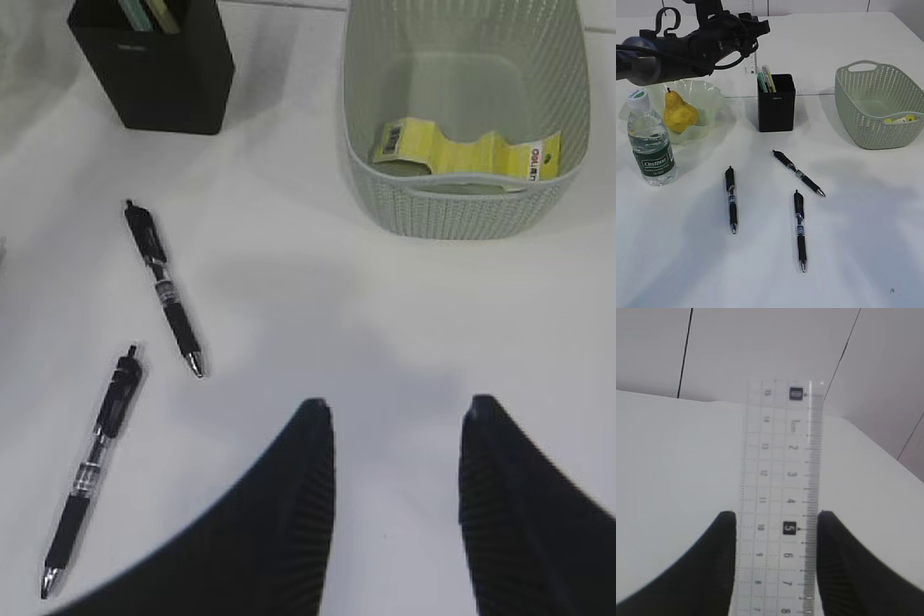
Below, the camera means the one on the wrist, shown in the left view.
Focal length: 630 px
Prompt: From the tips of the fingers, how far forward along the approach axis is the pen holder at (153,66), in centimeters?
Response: The pen holder at (153,66) is 35 cm ahead.

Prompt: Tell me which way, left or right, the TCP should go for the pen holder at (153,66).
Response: The pen holder at (153,66)? left.

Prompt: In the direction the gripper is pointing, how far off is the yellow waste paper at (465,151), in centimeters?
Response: 37 cm in the pointing direction.

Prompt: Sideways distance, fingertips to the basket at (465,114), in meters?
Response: Should be 0.07 m to the right.

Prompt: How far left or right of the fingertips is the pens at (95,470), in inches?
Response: Probably 7 in to the left.

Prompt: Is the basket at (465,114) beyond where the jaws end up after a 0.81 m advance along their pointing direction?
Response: no

